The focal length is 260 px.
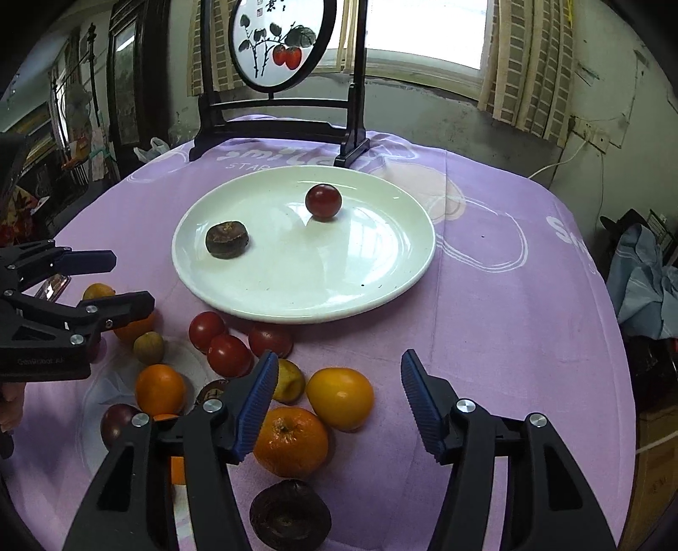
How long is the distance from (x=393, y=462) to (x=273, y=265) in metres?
0.188

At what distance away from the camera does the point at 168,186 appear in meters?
0.352

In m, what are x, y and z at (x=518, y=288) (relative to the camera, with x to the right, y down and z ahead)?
(0.183, 0.000, 0.224)

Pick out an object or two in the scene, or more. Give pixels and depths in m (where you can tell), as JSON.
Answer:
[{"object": "yellow fruit", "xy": [340, 397], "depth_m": 0.134}, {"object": "orange", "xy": [293, 441], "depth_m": 0.116}, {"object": "dark purple fruit", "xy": [290, 514]}]

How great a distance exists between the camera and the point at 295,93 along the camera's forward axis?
88.8 centimetres

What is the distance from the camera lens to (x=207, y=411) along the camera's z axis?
69mm

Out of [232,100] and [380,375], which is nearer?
[380,375]

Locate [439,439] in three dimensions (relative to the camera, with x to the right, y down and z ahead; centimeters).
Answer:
(3.0, 4.6, 6.7)

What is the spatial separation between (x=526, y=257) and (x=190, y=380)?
0.363 meters

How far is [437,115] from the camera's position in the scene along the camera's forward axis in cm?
78.6

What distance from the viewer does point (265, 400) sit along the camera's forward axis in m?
0.096

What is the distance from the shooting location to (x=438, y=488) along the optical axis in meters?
0.117

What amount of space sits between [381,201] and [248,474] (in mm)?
297

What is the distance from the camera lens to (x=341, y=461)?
5.26 inches

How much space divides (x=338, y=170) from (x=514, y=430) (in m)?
0.333

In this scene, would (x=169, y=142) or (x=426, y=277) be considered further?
(x=169, y=142)

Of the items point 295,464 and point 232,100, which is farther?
point 232,100

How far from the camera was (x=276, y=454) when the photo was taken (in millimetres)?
112
